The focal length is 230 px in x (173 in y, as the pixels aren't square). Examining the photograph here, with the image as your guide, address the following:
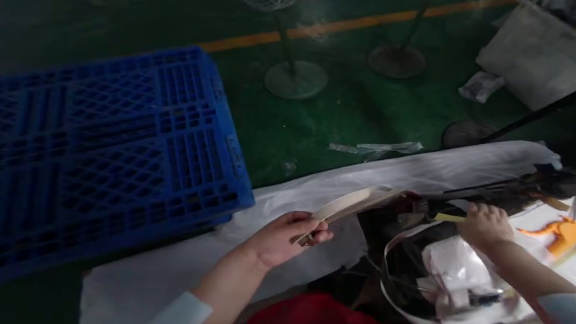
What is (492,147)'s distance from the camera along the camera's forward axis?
3.099 feet

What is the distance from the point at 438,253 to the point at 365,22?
1.745 metres

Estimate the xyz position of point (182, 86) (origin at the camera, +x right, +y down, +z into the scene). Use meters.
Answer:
(-0.422, -0.421, 1.049)

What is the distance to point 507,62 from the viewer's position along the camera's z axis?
96.3cm

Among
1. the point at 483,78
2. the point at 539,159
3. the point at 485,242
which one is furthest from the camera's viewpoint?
the point at 483,78

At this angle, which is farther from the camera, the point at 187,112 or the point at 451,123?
the point at 451,123

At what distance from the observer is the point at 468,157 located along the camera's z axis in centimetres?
96.7

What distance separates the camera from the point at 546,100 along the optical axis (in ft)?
2.827

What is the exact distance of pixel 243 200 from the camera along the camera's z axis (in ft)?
2.938

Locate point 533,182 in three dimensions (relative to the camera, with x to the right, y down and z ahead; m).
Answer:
(0.578, 0.078, 0.421)

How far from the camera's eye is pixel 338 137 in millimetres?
1297

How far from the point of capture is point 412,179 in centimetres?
98.3

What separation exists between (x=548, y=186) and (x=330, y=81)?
1300 millimetres

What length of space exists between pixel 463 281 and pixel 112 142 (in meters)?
1.218

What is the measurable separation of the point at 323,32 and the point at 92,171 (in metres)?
1.559

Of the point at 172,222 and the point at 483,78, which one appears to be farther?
the point at 483,78

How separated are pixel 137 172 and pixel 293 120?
2.448 ft

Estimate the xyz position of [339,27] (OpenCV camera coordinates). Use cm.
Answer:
(33.2, -125.0, 139.6)

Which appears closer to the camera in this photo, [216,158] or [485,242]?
[485,242]

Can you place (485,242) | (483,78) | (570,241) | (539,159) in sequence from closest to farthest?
1. (485,242)
2. (570,241)
3. (539,159)
4. (483,78)

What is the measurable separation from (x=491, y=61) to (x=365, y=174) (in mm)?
1347

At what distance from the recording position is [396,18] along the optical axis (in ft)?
3.966

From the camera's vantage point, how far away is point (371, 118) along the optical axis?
127.2 centimetres
